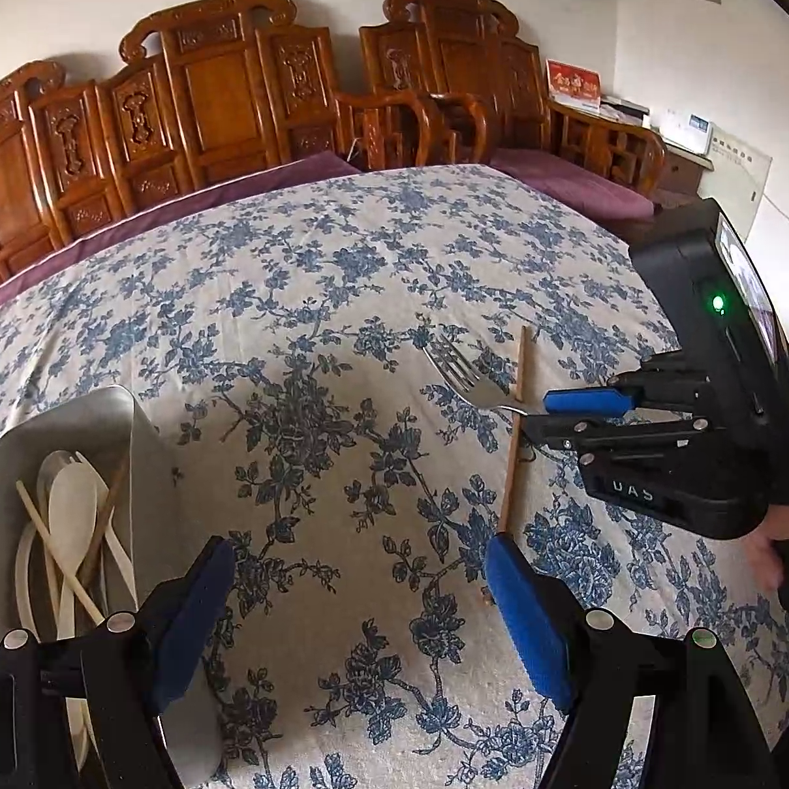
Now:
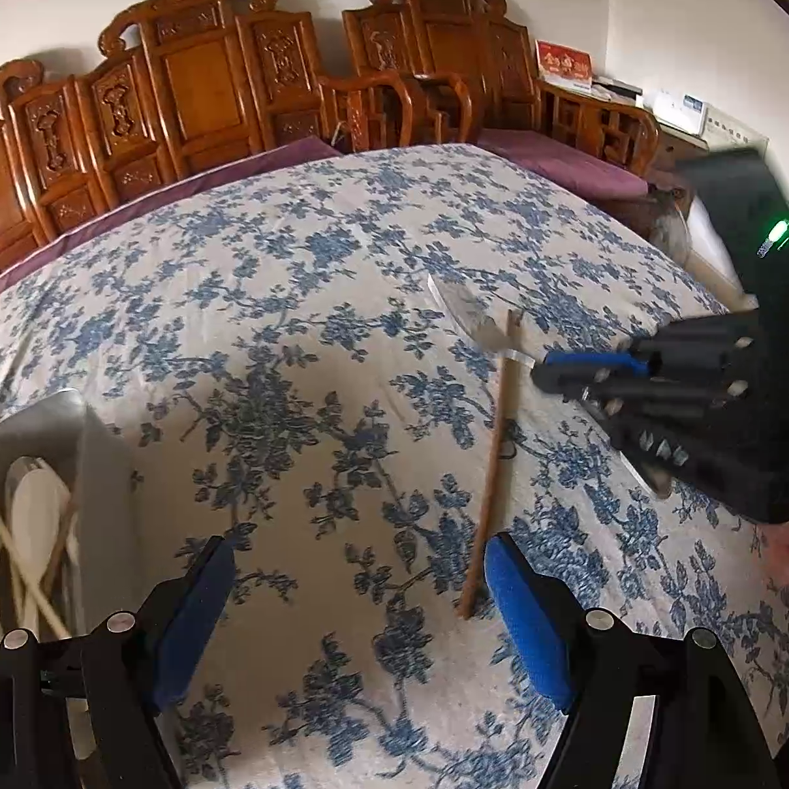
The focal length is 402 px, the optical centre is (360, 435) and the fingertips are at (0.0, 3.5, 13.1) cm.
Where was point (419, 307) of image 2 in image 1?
[444, 323]
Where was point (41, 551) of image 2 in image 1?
[79, 542]
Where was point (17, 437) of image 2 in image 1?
[54, 431]
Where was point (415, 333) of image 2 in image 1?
[441, 347]
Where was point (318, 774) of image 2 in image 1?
[358, 753]
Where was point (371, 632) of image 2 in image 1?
[408, 617]
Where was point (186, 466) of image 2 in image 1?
[228, 464]
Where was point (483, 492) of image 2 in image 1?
[506, 492]
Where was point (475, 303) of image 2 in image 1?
[495, 320]
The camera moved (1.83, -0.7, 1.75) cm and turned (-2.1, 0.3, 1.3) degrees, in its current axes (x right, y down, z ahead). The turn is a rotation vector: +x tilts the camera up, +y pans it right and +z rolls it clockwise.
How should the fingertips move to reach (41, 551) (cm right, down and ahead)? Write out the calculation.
Same point in image 1: (79, 542)
Lens distortion: too large to triangulate
Depth: about 16.3 cm
Right of the camera: about -17.7 cm
Down from the camera: about 6.4 cm
From the fingertips = (right, down, depth) - fingertips = (-17.7, 6.4, 16.3) - (0.0, 3.5, 13.1) = (-17.7, 2.9, 3.2) cm
Is that point where the fingertips would close? no
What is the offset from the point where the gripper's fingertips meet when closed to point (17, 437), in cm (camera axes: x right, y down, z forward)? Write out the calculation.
Same point in image 1: (54, 431)
Lens distortion: too large to triangulate
Depth: about 18.3 cm
Right of the camera: about -21.5 cm
Down from the camera: about 0.1 cm
From the fingertips = (right, down, depth) - fingertips = (-21.5, 0.1, 18.3) - (0.0, 3.5, 13.1) = (-21.5, -3.4, 5.2) cm
Is that point where the fingertips would close? no
